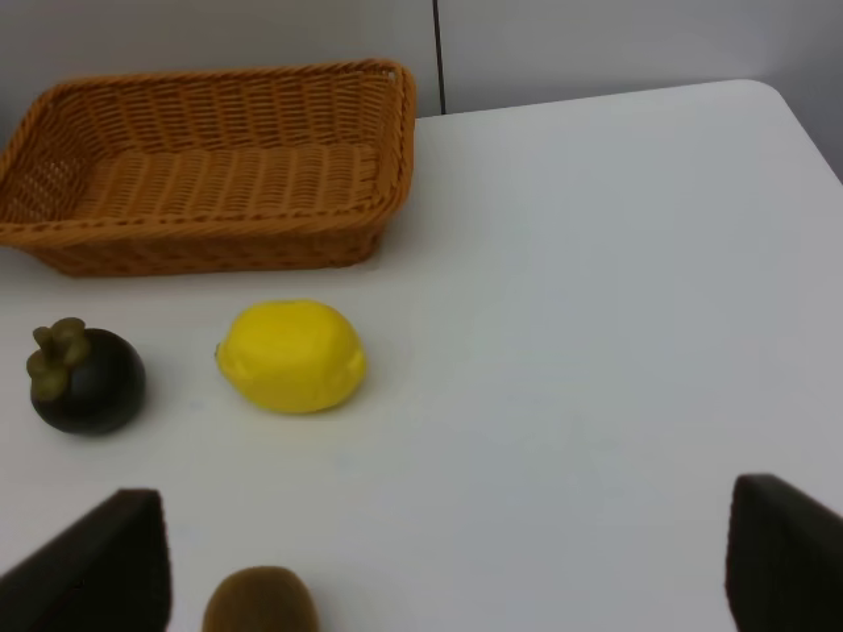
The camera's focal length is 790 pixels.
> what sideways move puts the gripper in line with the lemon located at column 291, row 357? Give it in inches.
Something like 2.9 in left.
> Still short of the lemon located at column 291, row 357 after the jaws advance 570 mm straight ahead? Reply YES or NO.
NO
